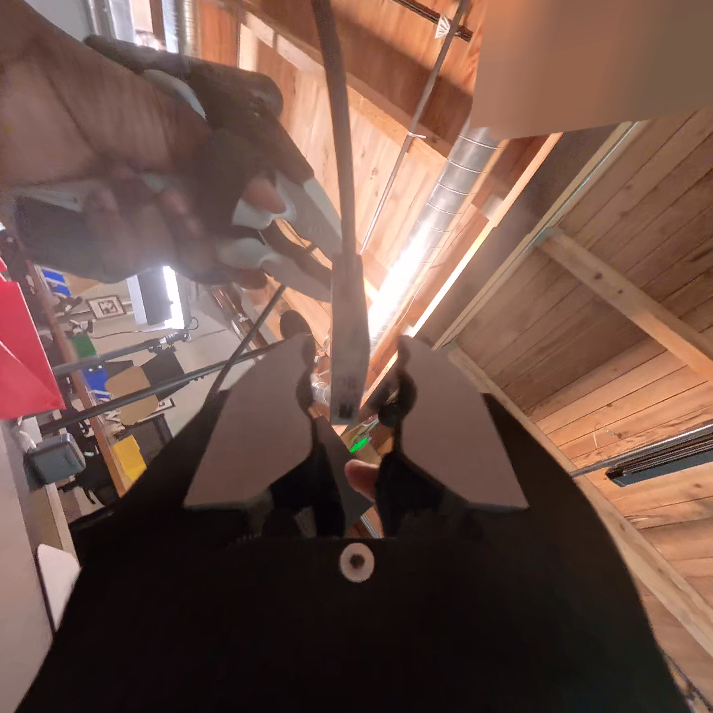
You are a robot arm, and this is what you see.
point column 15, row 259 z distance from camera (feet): 7.1
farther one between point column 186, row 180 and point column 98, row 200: point column 186, row 180
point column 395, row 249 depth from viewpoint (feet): 10.4
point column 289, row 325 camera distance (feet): 5.6
